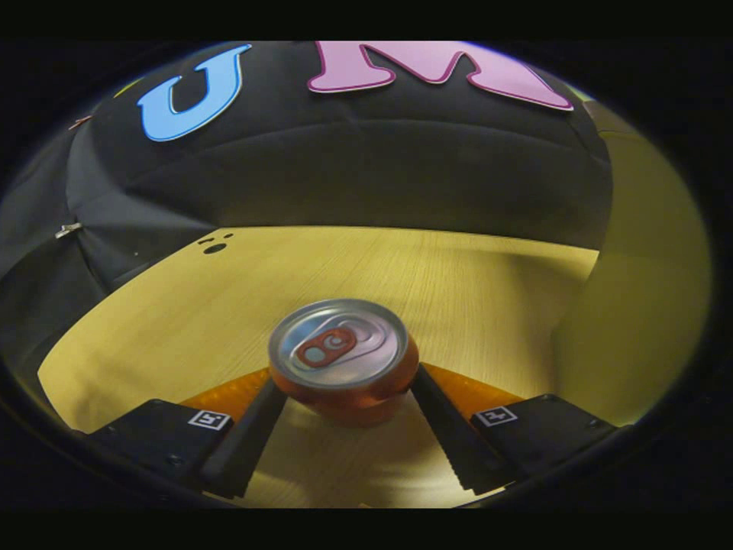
How far does the camera sit from pixel 232,269 (cm)? Return JSON. -> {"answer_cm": 32.5}
How far does the camera sit from pixel 326,406 (cm)? Return JSON. -> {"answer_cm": 8.4}
How far does the camera sit from pixel 459,427 (cm)? Return JSON. -> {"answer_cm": 6.6}
How far does the camera sit from pixel 505,312 (cm)? Return JSON. -> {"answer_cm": 22.5}
How far does the camera sit from pixel 203,418 (cm)? Return JSON. -> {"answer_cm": 5.4}
How far does the camera sit from pixel 214,296 (cm)? Return JSON. -> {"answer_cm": 26.4}
Is the gap between the camera and pixel 325,391 smaller than 3 centimetres? Return JSON. -> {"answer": false}
Estimate how far pixel 326,406 lies from pixel 505,312 in the physical scene. [cm] Return JSON. -> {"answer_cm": 22.8}
